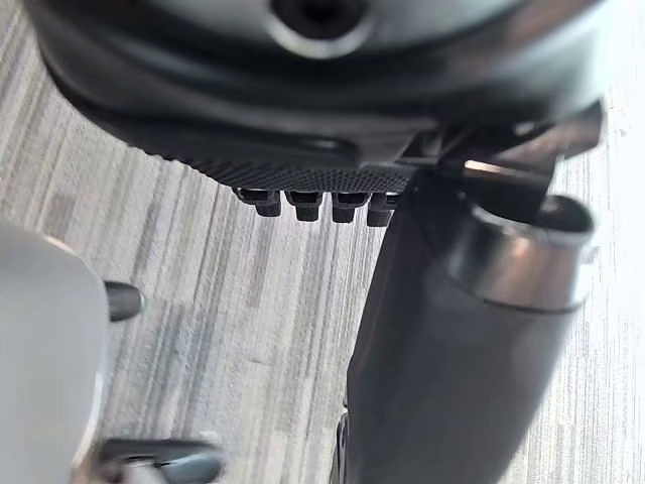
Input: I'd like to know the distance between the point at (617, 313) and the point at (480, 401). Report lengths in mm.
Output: 1037 millimetres
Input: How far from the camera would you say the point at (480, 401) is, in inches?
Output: 2.4 inches
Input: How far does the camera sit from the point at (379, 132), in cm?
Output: 5.2 centimetres
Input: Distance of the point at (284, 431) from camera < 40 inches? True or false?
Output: True
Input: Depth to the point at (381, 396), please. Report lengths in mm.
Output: 66 millimetres
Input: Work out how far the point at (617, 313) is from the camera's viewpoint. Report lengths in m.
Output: 0.791 metres
